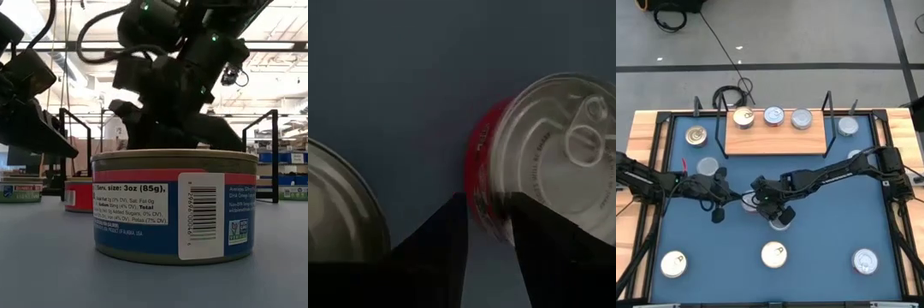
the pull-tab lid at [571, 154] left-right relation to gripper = right
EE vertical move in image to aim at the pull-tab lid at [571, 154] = up
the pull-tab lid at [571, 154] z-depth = 0.114 m
